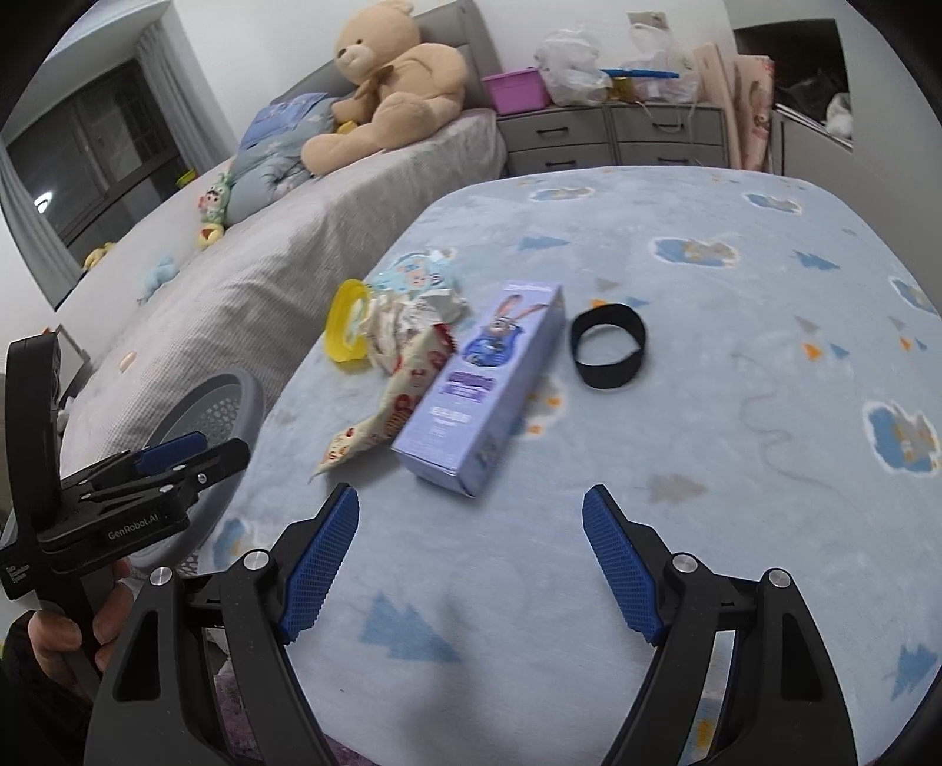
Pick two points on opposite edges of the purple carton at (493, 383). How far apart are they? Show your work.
Real span ≈ 5.2 cm
Opposite edges: (451, 360), (528, 402)
Apparent span = √((528 - 451)² + (402 - 360)²) = 88 px
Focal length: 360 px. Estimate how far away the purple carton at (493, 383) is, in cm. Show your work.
Distance = focal length × real span / apparent span = 360 × 5.2 / 88 = 21.3 cm
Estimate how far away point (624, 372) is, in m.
0.197
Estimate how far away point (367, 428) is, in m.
0.202
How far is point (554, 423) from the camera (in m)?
0.204
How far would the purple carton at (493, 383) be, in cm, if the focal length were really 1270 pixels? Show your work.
Distance = focal length × real span / apparent span = 1270 × 5.2 / 88 = 75.0 cm
